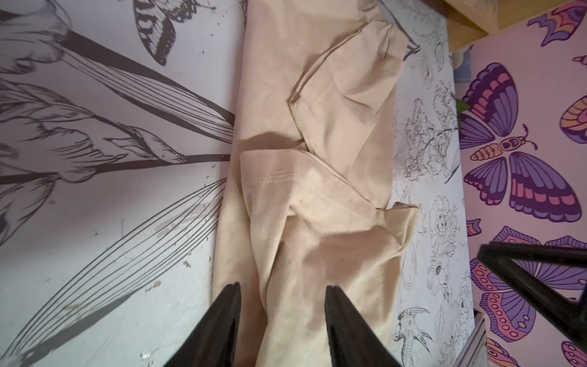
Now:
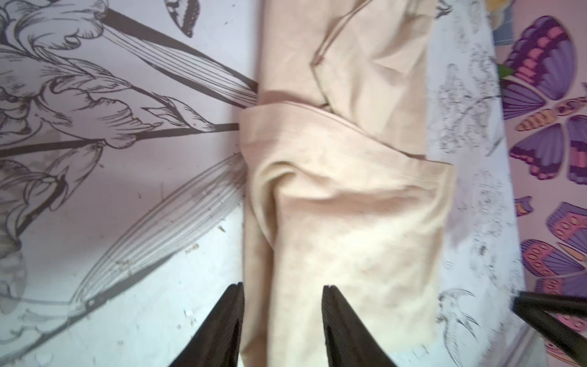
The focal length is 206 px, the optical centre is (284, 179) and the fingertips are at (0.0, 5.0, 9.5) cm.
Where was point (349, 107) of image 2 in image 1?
[322, 142]
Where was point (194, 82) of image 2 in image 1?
[165, 111]
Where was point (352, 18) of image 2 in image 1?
[329, 56]
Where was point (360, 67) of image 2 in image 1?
[334, 103]
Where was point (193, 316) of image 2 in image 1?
[151, 358]
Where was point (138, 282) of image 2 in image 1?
[88, 327]
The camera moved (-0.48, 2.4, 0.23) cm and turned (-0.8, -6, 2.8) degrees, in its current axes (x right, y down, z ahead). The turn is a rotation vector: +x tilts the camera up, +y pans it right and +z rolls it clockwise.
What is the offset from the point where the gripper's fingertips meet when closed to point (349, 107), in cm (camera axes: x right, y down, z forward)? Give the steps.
In image 1: (322, 142)
Lens distortion: small, but non-square pixels can throw off triangulation
Depth by eye ≈ 19.3 cm
Right of the camera ≈ 6.1 cm
Down from the camera ≈ -6.4 cm
Offset = (right, down, depth) - fingertips = (6.1, -6.4, 19.3) - (0.0, 5.0, 9.5) = (6.1, -11.4, 9.8) cm
Would the fingertips close on that exact spot? no
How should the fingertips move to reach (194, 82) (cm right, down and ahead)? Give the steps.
In image 1: (165, 111)
Lens distortion: small
Corrected for the turn = (165, 111) rotated by (0.8, 6, -2.8) degrees = (189, 117)
Disparity in y = 117 - 82 = 35 px
Pixels from centre = 117 - 179 = -62 px
Depth = (focal length · move down - pixels from centre · move ahead) / disparity = (206 · 2.4 - (-62) · 0.23) / 35 = (494.4 - (-14.26)) / 35 = 508.66 / 35 = 14.5 cm
Right of the camera ≈ -6.3 cm
Down from the camera ≈ -6.4 cm
Offset = (right, down, depth) - fingertips = (-6.3, -6.4, 14.5) - (0.0, 5.0, 9.5) = (-6.3, -11.4, 5.0) cm
Would the fingertips close on that exact spot? no
